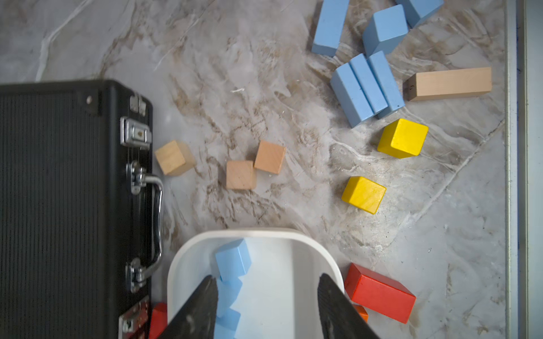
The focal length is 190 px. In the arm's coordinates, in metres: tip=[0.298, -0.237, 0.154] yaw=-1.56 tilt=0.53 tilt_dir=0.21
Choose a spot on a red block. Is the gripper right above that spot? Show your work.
Red block: at (372, 290)
Spot straight below the gripper: (281, 224)
Gap right in the image ≈ 0.093 m
Gap up in the image ≈ -0.055 m
Image right, in the arm's axes = (cos(yaw), sin(yaw)) = (cos(-1.56), sin(-1.56)) = (0.011, -1.000)
Image up, in the arm's axes = (-sin(yaw), cos(yaw)) = (1.000, 0.011)
Move = gap right × image right + gap up × image up = 0.093 × (0.011, -1.000) + (-0.055) × (1.000, 0.011) = (-0.054, -0.094) m
New position = tip + move = (0.298, -0.237) + (-0.054, -0.094) = (0.244, -0.331) m
Length of the move = √((-0.054)² + (-0.094)²) = 0.108 m
Lined up (within 0.02 m)? 0.108 ≥ 0.02, so no
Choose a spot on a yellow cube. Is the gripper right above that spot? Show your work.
Yellow cube: at (404, 134)
Spot straight below the gripper: (281, 224)
Gap right in the image ≈ 0.127 m
Gap up in the image ≈ 0.094 m
Image right, in the arm's axes = (cos(yaw), sin(yaw)) = (cos(-1.56), sin(-1.56)) = (0.011, -1.000)
Image up, in the arm's axes = (-sin(yaw), cos(yaw)) = (1.000, 0.011)
Move = gap right × image right + gap up × image up = 0.127 × (0.011, -1.000) + 0.094 × (1.000, 0.011) = (0.095, -0.126) m
New position = tip + move = (0.298, -0.237) + (0.095, -0.126) = (0.393, -0.363) m
Length of the move = √(0.095² + (-0.126)²) = 0.158 m
Lined up (within 0.02 m)? 0.158 ≥ 0.02, so no
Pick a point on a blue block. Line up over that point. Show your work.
Blue block: at (385, 32)
Spot straight below the gripper: (281, 224)
Gap right in the image ≈ 0.111 m
Gap up in the image ≈ 0.195 m
Image right, in the arm's axes = (cos(yaw), sin(yaw)) = (cos(-1.56), sin(-1.56)) = (0.011, -1.000)
Image up, in the arm's axes = (-sin(yaw), cos(yaw)) = (1.000, 0.011)
Move = gap right × image right + gap up × image up = 0.111 × (0.011, -1.000) + 0.195 × (1.000, 0.011) = (0.196, -0.109) m
New position = tip + move = (0.298, -0.237) + (0.196, -0.109) = (0.494, -0.346) m
Length of the move = √(0.196² + (-0.109)²) = 0.224 m
Lined up before the move (within 0.02 m)? 0.224 ≥ 0.02, so no
